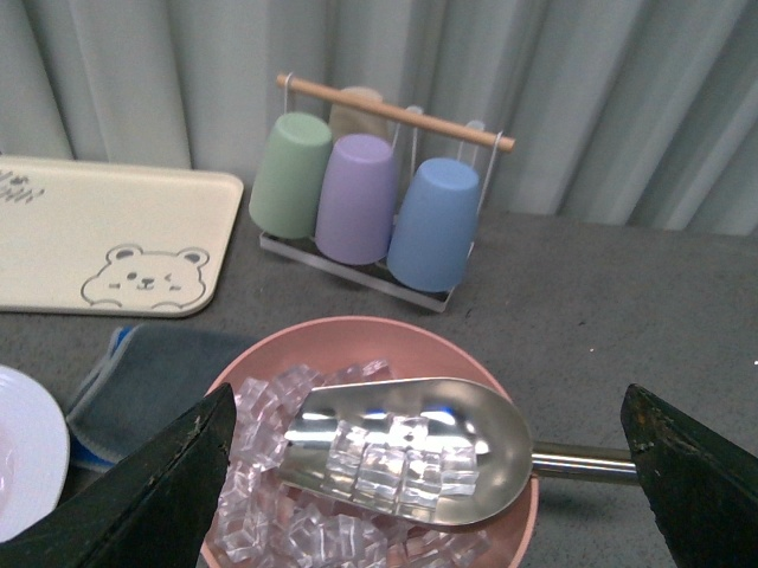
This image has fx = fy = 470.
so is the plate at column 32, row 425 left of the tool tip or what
yes
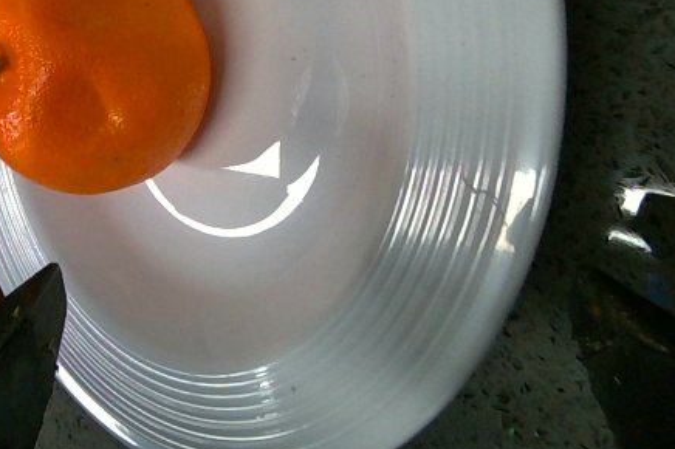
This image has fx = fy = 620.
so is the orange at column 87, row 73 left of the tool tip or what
yes
